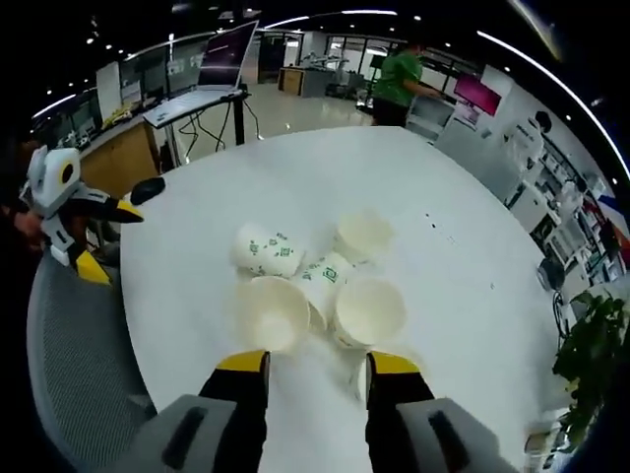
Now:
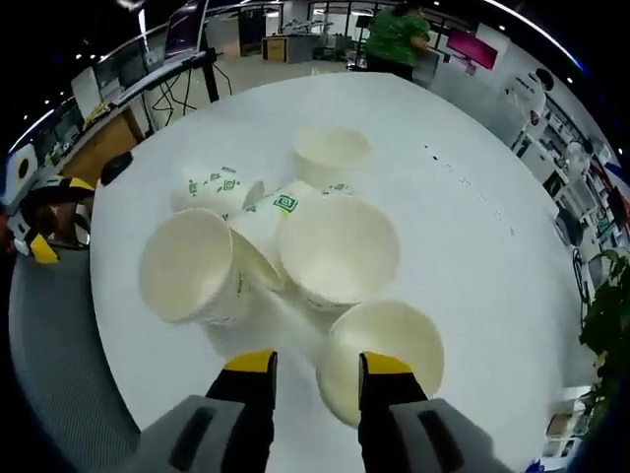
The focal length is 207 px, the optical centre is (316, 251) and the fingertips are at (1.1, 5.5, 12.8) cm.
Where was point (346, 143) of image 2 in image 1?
[375, 229]
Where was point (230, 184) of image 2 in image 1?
[286, 251]
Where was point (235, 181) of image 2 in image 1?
[290, 249]
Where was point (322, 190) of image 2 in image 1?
[352, 263]
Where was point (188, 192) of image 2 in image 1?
[248, 250]
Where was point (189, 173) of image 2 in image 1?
[249, 234]
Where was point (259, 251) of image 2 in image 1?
[319, 313]
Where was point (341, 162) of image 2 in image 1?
[371, 245]
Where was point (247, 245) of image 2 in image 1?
[313, 310]
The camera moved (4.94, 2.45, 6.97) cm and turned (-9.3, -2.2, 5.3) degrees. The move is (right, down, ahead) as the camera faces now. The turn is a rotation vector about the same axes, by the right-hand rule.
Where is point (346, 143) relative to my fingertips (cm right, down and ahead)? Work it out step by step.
In image 1: (375, 229)
Lens distortion: too large to triangulate
Depth ≈ 16.8 cm
Right of the camera ≈ 2.6 cm
Down from the camera ≈ -9.8 cm
Offset = (right, down, depth) - fingertips = (2.6, -9.8, 16.8) - (1.1, 5.5, 12.8) = (1.5, -15.3, 4.0) cm
Between the fingers? no
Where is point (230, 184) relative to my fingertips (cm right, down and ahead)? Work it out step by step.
In image 1: (286, 251)
Lens distortion: too large to triangulate
Depth ≈ 16.8 cm
Right of the camera ≈ -7.8 cm
Down from the camera ≈ -6.0 cm
Offset = (right, down, depth) - fingertips = (-7.8, -6.0, 16.8) - (1.1, 5.5, 12.8) = (-8.9, -11.5, 4.0) cm
Between the fingers? no
